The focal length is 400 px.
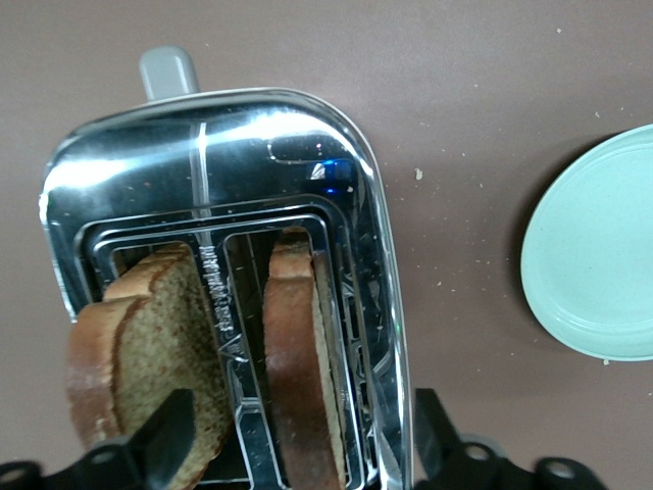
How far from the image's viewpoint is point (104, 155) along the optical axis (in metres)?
0.16

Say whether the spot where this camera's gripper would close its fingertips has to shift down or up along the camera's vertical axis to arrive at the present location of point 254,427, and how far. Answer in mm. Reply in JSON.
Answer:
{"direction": "down", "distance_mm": 27}

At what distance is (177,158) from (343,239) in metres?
0.07

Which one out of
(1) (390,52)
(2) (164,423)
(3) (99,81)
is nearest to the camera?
(2) (164,423)

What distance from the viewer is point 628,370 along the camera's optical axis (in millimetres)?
373

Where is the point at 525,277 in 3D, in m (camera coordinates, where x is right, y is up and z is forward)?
(0.166, -0.023, 0.333)

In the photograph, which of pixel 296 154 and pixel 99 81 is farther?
pixel 99 81

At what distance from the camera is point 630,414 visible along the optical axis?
38.7cm

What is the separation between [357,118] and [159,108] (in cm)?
19.5

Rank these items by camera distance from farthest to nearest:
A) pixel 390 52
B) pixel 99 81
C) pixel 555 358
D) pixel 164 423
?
pixel 555 358, pixel 99 81, pixel 390 52, pixel 164 423

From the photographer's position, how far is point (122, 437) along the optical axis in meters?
0.14

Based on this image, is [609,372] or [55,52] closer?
[55,52]

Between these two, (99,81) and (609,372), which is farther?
(609,372)

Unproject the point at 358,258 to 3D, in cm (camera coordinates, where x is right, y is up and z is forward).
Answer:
(1.2, -0.4, 16.6)

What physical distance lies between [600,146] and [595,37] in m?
0.08

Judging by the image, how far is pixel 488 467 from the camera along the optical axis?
0.326 feet

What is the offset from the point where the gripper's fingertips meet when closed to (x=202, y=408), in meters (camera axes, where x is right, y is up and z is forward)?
(-0.052, -0.016, 0.029)

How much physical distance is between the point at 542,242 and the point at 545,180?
0.05 m

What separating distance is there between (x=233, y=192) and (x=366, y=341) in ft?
0.28

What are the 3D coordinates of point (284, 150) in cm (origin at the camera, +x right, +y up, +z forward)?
(-1.8, 3.8, 15.4)

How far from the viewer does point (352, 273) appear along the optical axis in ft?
0.55

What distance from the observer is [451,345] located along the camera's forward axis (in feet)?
1.24

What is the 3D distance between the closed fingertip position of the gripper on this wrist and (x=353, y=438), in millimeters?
49

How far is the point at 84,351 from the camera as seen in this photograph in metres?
0.14

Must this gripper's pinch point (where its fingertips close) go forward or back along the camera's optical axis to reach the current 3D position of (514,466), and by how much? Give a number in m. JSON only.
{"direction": "back", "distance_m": 0.058}

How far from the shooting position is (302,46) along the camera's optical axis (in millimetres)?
309

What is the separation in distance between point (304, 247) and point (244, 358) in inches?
2.43
